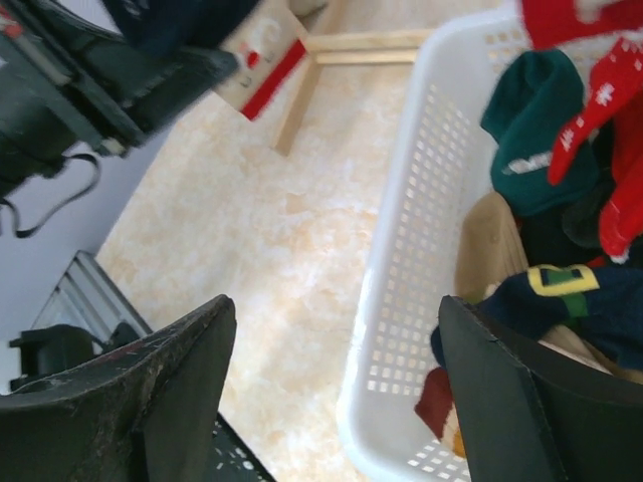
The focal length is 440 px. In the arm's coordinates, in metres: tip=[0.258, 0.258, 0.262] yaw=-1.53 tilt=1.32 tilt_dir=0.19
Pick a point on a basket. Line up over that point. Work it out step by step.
Basket: pixel (437, 183)
Going straight down, the gripper lands at: (494, 378)
Error right in the image ~ -0.014 m
Error up in the image ~ 0.150 m
Image right, in the arm's axes = (cos(yaw), sin(yaw)) = (cos(-1.53), sin(-1.53)) = (0.041, -0.999)
Image up, in the arm's axes = (-sin(yaw), cos(yaw)) = (0.999, 0.041)
Move = error right * image right + error up * image up = -0.014 * (0.041, -0.999) + 0.150 * (0.999, 0.041) = (0.149, 0.020) m
New position = tip + move = (0.258, 0.258) + (0.149, 0.020) = (0.407, 0.278) m
Distance to move = sqrt(0.149**2 + 0.020**2) = 0.150 m
Lined up to begin with (within 0.02 m)? 0.150 >= 0.02, so no
